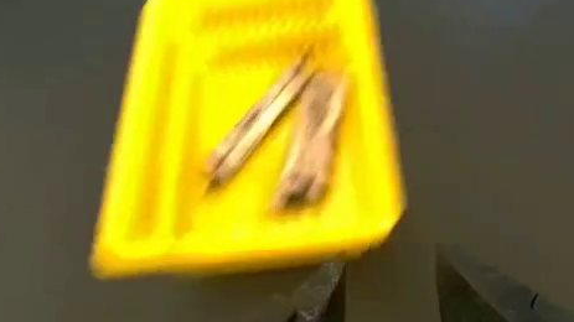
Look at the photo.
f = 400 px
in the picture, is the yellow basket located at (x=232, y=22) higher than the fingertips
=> Yes.
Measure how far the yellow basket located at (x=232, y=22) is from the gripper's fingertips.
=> That's about 6.9 in.
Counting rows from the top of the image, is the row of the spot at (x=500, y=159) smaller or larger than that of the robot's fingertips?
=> The row number is smaller for the spot at (x=500, y=159).
